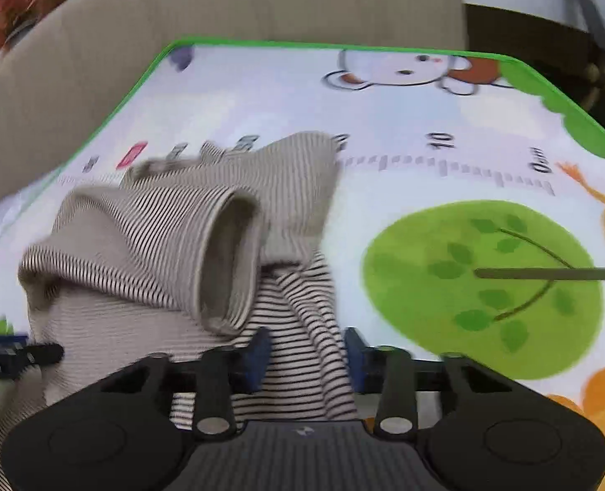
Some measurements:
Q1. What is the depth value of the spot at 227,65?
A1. 441mm

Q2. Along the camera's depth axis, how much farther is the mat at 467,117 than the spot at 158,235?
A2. 139mm

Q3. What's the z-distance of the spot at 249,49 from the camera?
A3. 439mm

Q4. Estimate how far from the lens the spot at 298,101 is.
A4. 373mm

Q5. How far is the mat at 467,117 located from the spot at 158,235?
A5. 323mm

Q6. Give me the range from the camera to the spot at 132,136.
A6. 427mm

